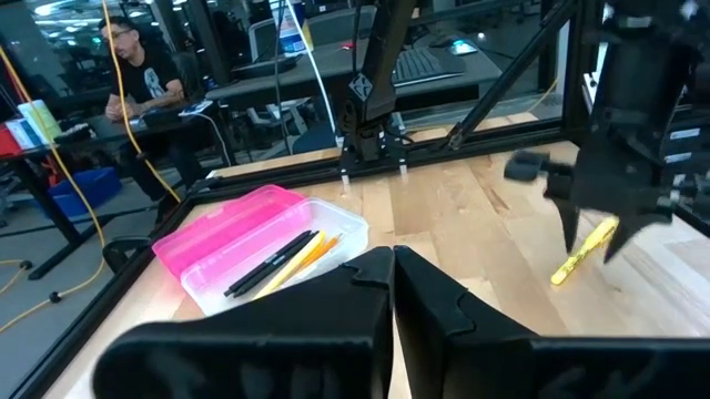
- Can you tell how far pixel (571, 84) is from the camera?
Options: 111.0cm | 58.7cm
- 58.7cm
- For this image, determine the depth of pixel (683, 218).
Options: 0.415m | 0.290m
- 0.415m
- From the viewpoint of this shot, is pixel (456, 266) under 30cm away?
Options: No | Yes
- No
